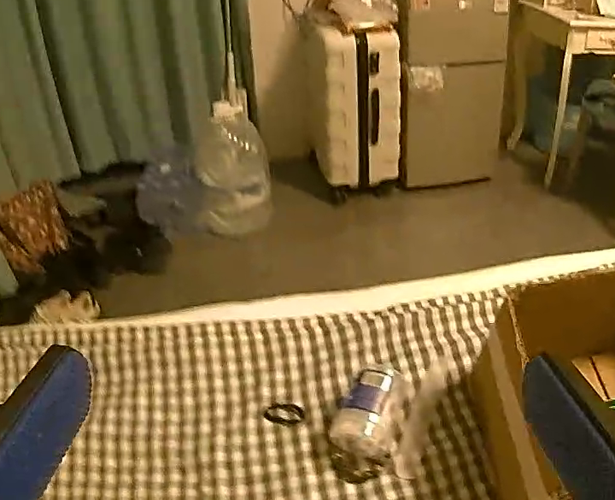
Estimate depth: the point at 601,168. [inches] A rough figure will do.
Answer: 76 inches
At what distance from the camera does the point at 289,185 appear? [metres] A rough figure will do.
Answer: 2.05 metres
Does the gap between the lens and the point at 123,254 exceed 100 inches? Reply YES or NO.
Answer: NO
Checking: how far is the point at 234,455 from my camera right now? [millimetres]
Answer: 528 millimetres
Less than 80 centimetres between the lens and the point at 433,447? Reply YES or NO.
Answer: YES
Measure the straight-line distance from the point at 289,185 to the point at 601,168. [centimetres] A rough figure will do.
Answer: 131 centimetres
